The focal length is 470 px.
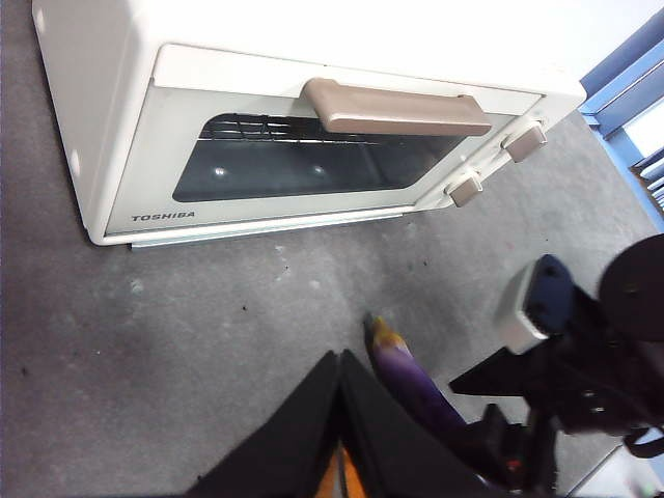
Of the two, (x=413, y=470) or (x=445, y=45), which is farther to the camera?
(x=445, y=45)

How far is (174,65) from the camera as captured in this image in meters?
0.20

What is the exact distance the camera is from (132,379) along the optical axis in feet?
1.00

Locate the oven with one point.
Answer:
(259, 135)

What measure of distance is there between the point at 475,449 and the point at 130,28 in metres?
0.30

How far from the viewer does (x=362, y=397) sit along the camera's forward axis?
3.64 inches

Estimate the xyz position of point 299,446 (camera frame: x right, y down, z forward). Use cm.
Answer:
(-0.7, 3.3, 7.8)

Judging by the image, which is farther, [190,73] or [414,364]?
[414,364]

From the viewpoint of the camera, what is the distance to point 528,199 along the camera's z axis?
68.2cm

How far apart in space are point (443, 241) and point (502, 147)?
0.15 meters

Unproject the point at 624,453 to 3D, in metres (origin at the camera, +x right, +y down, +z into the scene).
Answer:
(0.313, 0.225, 0.519)

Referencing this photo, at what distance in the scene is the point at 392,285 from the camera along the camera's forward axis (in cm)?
46.3

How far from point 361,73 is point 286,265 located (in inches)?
8.02

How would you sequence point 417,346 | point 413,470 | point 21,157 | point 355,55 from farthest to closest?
point 417,346, point 21,157, point 355,55, point 413,470

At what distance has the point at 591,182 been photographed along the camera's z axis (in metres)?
0.82

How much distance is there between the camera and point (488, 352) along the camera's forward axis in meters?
0.49

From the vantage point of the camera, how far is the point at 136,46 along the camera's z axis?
0.609ft

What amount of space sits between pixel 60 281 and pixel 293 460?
0.969ft
